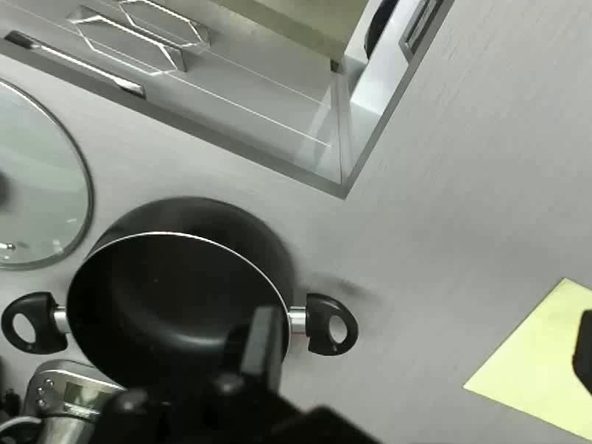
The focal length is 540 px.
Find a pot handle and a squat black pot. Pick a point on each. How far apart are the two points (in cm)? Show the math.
Pot handle: pixel (37, 306), depth ≈ 60.5 cm
Squat black pot: pixel (188, 266), depth ≈ 63.6 cm
Difference across the image ≈ 16.6 cm
Depth difference = 63.6 - 60.5 = 3.1 cm
Total distance = √(difference across the image² + depth difference²) = √(16.6² + 3.1²) = 16.9 cm
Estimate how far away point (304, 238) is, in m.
0.644
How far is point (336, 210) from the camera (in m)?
0.623
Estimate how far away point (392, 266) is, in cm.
66.7
